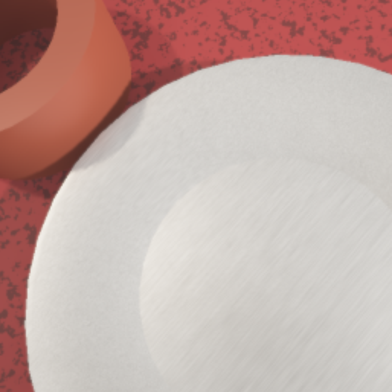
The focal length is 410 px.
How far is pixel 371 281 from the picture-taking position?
0.557ft

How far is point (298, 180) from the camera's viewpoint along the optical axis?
188 mm

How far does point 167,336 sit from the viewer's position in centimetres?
17.8

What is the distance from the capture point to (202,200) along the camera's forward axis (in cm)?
19.4

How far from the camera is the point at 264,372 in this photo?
167mm

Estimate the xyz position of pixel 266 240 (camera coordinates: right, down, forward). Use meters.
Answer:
(0.032, 0.020, 0.183)

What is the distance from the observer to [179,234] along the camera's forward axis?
0.19 m

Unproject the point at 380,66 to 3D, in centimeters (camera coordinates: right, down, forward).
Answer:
(9.3, -6.5, 20.3)

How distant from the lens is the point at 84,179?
0.635 ft

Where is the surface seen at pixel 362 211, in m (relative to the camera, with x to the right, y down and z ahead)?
(0.075, 0.007, 0.179)

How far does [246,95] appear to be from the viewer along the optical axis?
7.68 inches

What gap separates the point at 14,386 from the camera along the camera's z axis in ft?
0.61
